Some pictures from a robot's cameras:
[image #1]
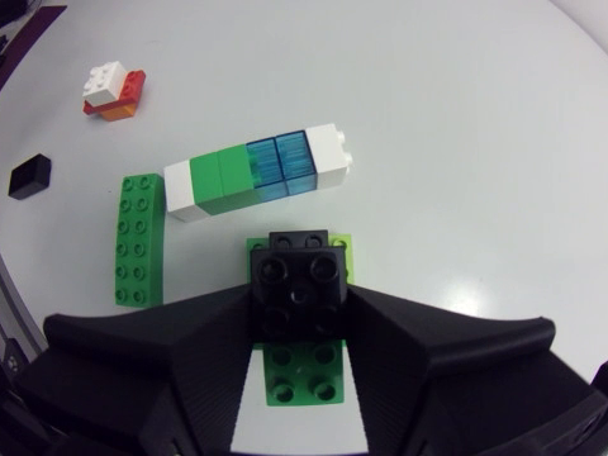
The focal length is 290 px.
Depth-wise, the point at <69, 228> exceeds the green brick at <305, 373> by 101 mm.
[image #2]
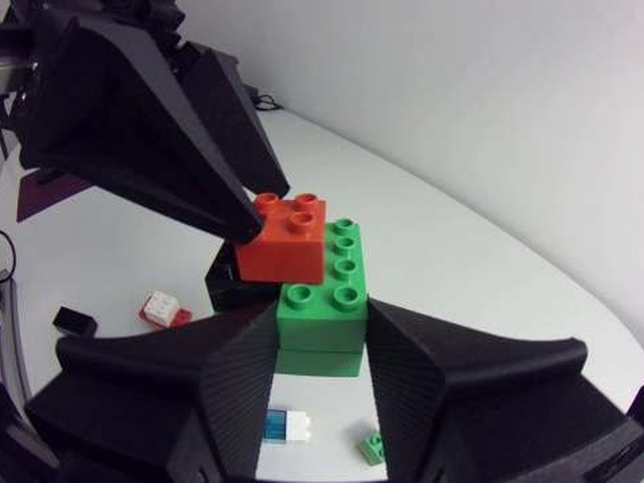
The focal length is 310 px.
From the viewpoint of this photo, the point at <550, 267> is 530 mm away.
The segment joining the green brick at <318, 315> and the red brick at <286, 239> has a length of 28 mm.
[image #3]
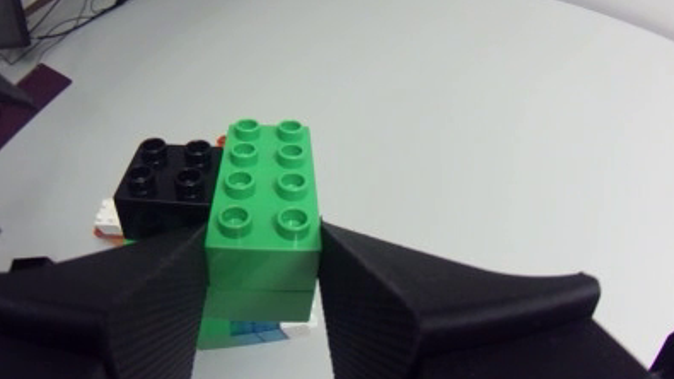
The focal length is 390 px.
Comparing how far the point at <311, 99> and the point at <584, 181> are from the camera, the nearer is the point at <584, 181>.
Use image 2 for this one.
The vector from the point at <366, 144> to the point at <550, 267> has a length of 578 mm.
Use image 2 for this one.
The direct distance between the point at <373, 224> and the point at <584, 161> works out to 463 mm.
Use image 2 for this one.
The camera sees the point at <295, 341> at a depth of 104 mm.
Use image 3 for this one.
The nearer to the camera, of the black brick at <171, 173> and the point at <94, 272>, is the point at <94, 272>.
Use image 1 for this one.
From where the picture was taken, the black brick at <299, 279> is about 92 mm away.
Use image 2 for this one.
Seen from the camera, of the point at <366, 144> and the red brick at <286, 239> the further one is the point at <366, 144>.
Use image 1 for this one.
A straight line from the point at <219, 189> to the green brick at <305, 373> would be 116 mm long.
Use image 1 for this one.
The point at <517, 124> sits 206 mm from the camera.
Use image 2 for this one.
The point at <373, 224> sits 559 mm from the camera.
